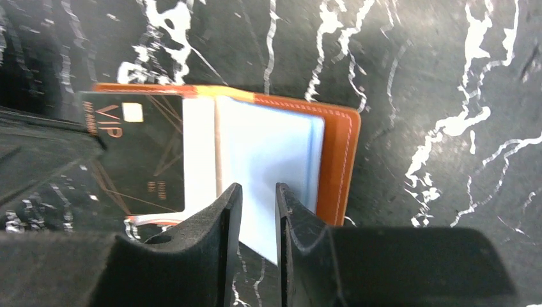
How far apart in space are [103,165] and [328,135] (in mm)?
134

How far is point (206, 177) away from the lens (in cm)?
18.6

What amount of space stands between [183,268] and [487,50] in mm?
149

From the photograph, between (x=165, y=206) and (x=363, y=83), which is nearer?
(x=363, y=83)

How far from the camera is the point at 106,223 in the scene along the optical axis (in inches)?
9.97

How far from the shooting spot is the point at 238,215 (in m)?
0.14

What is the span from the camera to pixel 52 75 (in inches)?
8.15

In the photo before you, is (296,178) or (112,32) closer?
(296,178)

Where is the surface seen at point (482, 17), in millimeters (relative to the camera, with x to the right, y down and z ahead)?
(91, -60, 118)

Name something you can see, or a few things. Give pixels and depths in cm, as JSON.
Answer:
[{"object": "smooth pale blue rectangular leaf", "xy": [268, 153], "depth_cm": 15.8}, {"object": "opened orange-brown leather-look card holder", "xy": [339, 160], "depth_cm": 15.7}, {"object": "black plastic card", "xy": [137, 160], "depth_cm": 17.0}]

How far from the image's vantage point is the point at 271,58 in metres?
0.15

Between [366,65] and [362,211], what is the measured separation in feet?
0.28

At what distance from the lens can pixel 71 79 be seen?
20.2 centimetres

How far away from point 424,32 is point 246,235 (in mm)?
154

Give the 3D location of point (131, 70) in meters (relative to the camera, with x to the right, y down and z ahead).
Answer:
(-0.093, -0.057, 0.183)

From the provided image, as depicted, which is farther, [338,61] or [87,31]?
[87,31]

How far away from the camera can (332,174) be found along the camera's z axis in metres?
0.16

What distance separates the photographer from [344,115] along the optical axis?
0.488 ft
